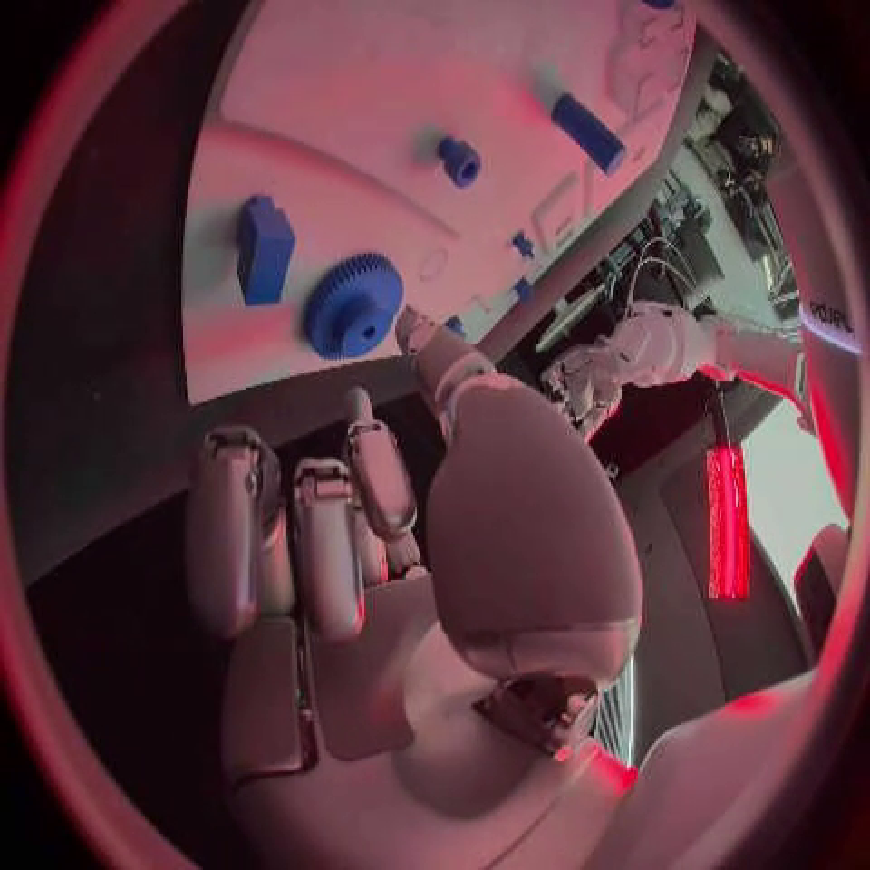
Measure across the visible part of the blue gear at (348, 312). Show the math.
Physical size ≈ 5.7 cm
Edge pixels: (313, 347), (394, 267)
Size in pixels = √((394 - 313)² + (347 - 267)²) = 114 px
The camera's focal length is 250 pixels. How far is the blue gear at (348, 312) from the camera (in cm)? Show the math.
Depth = focal length · physical size / size in pixels = 250 · 5.7 / 114 = 12.5 cm
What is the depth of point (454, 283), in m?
0.196
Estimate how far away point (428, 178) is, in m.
0.085
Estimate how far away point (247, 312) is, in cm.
9.0
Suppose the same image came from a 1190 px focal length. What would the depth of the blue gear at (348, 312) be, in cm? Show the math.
Depth = focal length · physical size / size in pixels = 1190 · 5.7 / 114 = 59.5 cm
